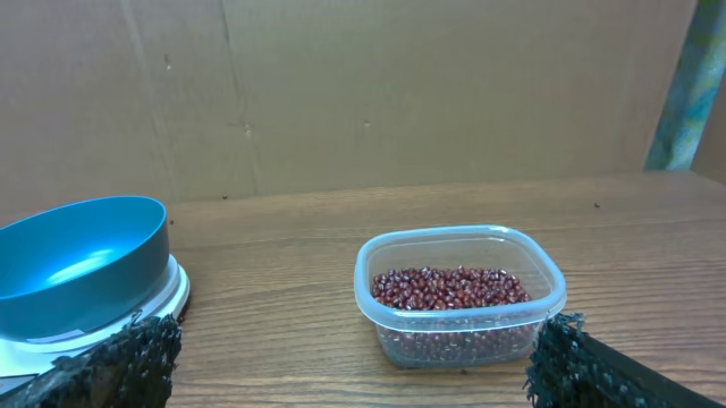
[request] i'm wondering: would 57 cm forward take the fingertips past the blue bowl @ (84, 253)? True or false?
[reply] True
[request] With respect to the picture, does the white scale @ (26, 357) head down or up to reach the blue bowl @ (84, 253)?
[reply] Up
[request] Advancing 8 cm: do the gripper fingertips pass the white scale @ (26, 357)? True or false?
[reply] False
[request] right or left: which way should the blue bowl @ (84, 253) be moved, in this photo, to come into line with the gripper?
[reply] Right
[request] Give the horizontal direction the white scale @ (26, 357) has to move in to be centred in the image.
[reply] Right
